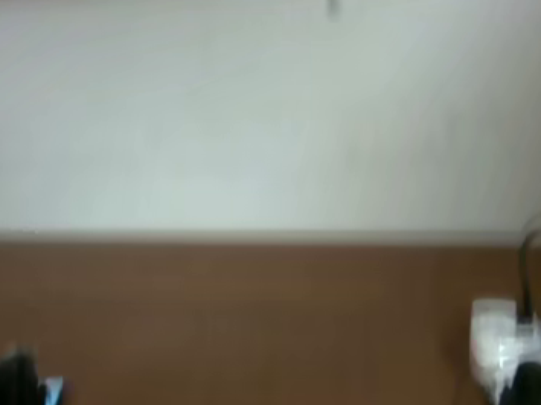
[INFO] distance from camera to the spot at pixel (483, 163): 0.673 metres
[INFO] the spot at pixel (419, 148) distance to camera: 0.675 metres
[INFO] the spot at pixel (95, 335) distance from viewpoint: 0.595 metres
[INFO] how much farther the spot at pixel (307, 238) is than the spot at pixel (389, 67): 0.125 metres
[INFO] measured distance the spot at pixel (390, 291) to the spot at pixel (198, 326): 0.244 metres
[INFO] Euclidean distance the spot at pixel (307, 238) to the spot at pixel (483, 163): 0.274 metres
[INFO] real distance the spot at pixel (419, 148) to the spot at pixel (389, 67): 0.120 metres
